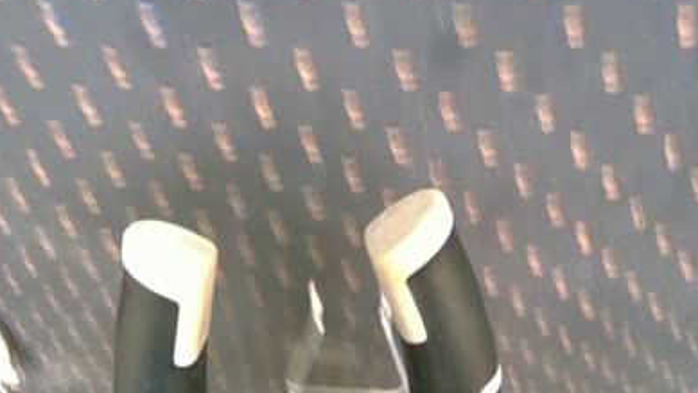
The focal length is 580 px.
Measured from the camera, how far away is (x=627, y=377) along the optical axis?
28.2 centimetres

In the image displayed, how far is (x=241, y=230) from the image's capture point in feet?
0.69

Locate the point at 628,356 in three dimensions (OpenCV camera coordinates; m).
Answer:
(0.126, 0.072, 0.267)

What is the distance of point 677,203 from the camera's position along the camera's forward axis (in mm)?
195

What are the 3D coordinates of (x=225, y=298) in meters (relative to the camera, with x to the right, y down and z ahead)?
(-0.053, 0.044, 0.244)

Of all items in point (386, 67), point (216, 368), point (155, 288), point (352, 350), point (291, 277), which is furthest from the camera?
point (216, 368)

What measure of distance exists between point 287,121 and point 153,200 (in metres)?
0.06

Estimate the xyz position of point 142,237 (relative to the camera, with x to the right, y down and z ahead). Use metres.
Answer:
(-0.031, 0.006, 0.086)

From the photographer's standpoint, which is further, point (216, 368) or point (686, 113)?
point (216, 368)

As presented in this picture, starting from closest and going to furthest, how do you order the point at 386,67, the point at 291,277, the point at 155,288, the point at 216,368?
1. the point at 155,288
2. the point at 386,67
3. the point at 291,277
4. the point at 216,368

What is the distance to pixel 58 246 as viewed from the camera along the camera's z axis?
22.0cm

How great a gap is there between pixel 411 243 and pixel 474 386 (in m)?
0.02

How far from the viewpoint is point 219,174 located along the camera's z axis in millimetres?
190

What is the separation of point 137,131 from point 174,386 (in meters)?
0.11

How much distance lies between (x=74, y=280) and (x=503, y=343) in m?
0.19

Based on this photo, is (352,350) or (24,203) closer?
(24,203)

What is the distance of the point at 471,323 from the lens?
0.09 m

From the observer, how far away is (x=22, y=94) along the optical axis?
16.8 centimetres

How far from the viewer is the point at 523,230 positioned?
207 mm

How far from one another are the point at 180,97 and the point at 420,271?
10.8 centimetres

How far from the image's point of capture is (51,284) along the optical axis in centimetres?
24.0

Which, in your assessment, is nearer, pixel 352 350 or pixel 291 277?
pixel 291 277

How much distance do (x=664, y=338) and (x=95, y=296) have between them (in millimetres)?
247
